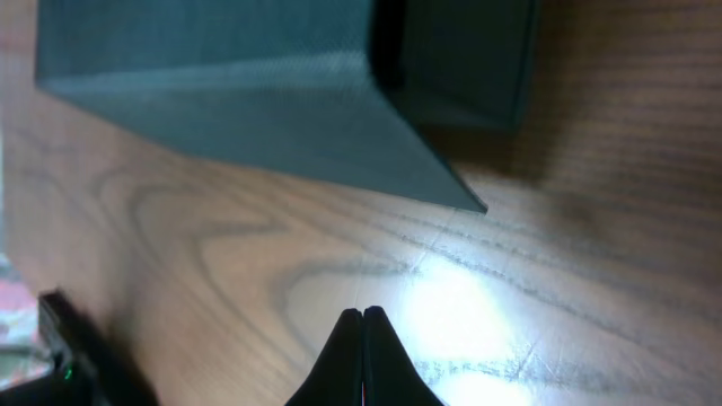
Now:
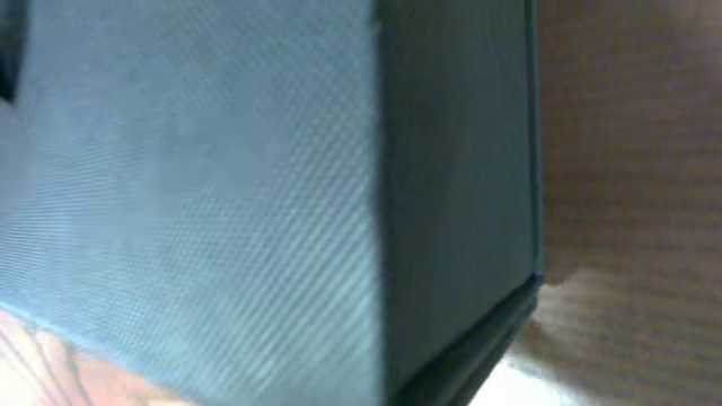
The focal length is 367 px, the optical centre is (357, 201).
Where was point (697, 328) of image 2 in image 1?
[629, 143]
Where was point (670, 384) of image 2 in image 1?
[603, 184]
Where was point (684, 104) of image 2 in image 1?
out of view
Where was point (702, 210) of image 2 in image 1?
[653, 54]
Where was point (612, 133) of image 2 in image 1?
out of view
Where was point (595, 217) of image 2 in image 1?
[574, 64]
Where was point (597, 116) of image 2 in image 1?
out of view
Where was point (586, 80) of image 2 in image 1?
out of view
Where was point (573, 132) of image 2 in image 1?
out of view
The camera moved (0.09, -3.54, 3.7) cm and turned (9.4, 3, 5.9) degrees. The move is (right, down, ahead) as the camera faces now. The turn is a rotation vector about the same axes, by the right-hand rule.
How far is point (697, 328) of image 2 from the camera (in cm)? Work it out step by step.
Match in image 1: (629, 143)
Lens distortion: small
With the camera's turn undone = (629, 143) rotated by (-9.4, -3, -5.9) degrees = (592, 179)
Parallax in y = 179 - 328 = -149 px
Pixels from centre = 179 - 201 = -22 px
Depth = (focal length * move down - pixels from centre * move ahead) / parallax = (367 * (-3.54) - (-22) * 3.7) / (-149) = (-1299.18 - (-81.4)) / (-149) = -1217.78 / (-149) = 8.2 cm
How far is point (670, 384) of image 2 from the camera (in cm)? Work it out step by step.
Match in image 1: (603, 184)
Lens distortion: small
With the camera's turn undone = (603, 184) rotated by (-9.4, -3, -5.9) degrees = (576, 220)
Parallax in y = 220 - 384 = -164 px
Pixels from centre = 220 - 201 = 19 px
Depth = (focal length * move down - pixels from centre * move ahead) / parallax = (367 * (-3.54) - 19 * 3.7) / (-164) = (-1299.18 - 70.3) / (-164) = -1369.48 / (-164) = 8.4 cm
